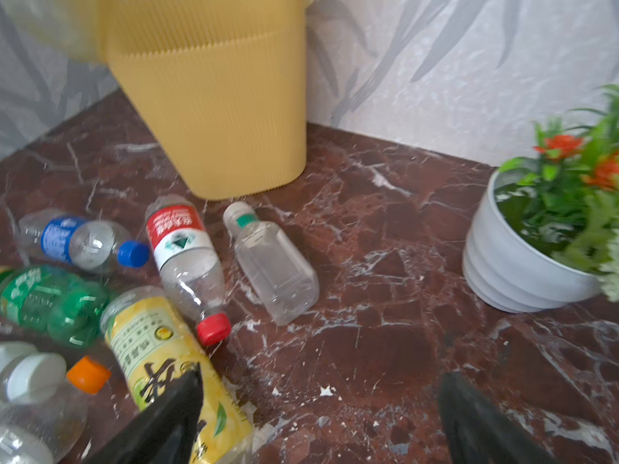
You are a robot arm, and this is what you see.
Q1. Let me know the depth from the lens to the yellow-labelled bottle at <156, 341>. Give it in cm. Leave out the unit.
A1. 23.5

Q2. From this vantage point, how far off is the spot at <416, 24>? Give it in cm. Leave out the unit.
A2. 36.6

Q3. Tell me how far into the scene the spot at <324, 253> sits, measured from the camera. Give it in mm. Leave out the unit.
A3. 346

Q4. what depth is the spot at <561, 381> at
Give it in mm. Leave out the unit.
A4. 246

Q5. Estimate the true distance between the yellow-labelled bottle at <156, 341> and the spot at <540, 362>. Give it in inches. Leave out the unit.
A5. 14.6

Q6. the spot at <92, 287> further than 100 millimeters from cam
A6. yes

